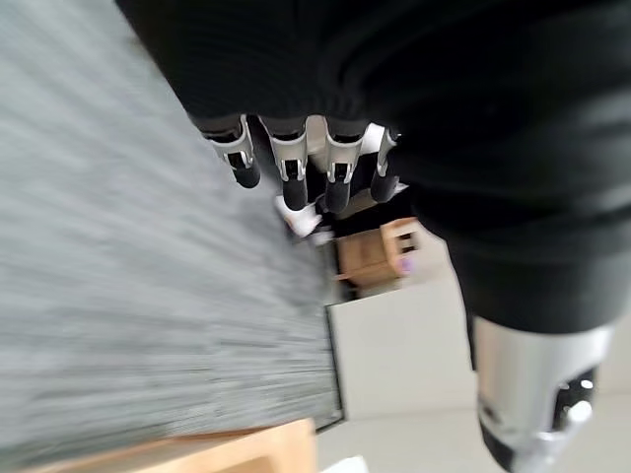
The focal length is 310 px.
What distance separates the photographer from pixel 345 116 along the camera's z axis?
0.285ft

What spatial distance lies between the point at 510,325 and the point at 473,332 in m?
0.015

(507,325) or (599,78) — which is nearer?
(599,78)

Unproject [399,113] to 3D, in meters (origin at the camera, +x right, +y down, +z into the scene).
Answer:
(0.015, -0.028, 0.061)

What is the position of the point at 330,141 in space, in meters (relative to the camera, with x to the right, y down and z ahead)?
(0.004, -0.054, 0.146)

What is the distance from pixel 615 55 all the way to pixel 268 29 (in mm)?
56

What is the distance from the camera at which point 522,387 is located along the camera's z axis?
77mm

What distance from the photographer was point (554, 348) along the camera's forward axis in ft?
0.228

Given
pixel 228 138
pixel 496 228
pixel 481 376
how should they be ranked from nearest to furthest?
pixel 496 228 < pixel 481 376 < pixel 228 138

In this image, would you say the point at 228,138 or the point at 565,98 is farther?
the point at 228,138

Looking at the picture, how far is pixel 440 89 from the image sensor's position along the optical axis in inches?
2.01

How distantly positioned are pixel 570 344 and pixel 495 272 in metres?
0.022

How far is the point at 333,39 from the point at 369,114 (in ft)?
0.064

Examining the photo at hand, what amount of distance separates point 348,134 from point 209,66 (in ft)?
0.217

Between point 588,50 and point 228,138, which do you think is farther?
point 228,138

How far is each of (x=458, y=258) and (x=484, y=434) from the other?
2.24 inches

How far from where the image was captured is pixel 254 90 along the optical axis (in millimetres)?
74

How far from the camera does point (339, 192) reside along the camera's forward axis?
0.205 metres

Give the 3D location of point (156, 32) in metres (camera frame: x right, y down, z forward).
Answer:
(-0.034, -0.045, 0.063)

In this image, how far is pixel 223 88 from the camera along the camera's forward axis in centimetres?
7.4

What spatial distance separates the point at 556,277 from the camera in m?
0.061

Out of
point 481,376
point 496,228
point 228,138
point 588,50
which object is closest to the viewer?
point 588,50

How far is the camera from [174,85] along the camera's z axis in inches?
3.12
